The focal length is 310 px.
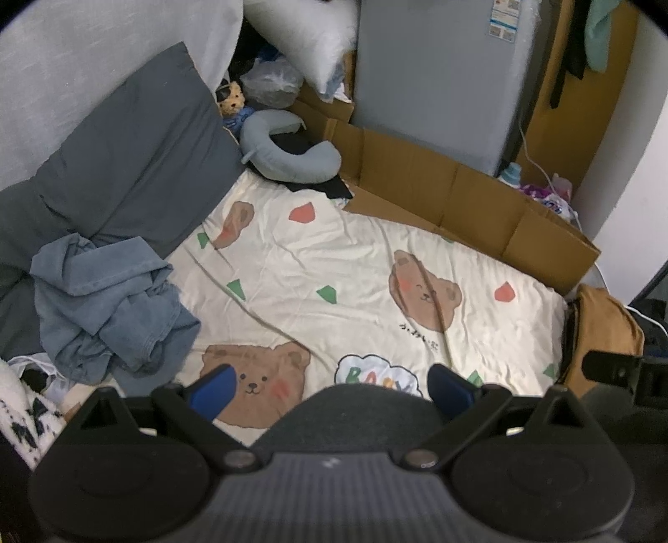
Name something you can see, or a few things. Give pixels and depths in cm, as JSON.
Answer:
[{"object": "grey pillow", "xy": [134, 159], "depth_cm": 54.2}, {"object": "bear-print sheet", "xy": [355, 267], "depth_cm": 73.9}, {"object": "crumpled blue denim garment", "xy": [109, 305], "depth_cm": 49.4}]

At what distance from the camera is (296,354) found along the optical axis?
60.3cm

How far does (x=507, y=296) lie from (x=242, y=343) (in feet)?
2.142

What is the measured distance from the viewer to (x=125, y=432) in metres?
0.062

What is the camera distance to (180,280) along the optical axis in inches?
27.47

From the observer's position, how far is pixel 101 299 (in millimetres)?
488

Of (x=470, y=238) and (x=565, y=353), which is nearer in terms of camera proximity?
(x=565, y=353)

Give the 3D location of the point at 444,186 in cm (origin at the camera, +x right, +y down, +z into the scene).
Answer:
(31.6, -29.8, 79.1)

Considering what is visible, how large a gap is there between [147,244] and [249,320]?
0.330 metres

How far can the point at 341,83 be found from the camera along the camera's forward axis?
0.740 m

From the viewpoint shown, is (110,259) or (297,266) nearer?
(110,259)

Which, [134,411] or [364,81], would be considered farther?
[364,81]

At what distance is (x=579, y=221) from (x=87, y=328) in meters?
1.270

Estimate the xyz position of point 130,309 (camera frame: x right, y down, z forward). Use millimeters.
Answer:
(-403, 35, 519)

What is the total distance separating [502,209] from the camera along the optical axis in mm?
707

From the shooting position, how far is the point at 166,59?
0.517 m

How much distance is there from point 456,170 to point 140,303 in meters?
0.832

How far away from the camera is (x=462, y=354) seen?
2.007ft
